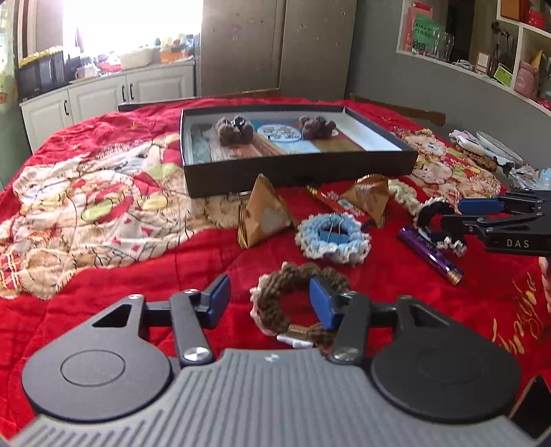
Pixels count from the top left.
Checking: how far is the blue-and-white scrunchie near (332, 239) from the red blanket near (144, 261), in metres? 0.159 metres
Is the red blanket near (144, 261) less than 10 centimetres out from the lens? no
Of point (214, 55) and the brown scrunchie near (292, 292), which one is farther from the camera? point (214, 55)
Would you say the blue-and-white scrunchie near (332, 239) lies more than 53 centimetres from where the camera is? no
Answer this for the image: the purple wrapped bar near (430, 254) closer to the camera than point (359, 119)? yes
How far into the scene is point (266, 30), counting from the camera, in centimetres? 111.1 centimetres
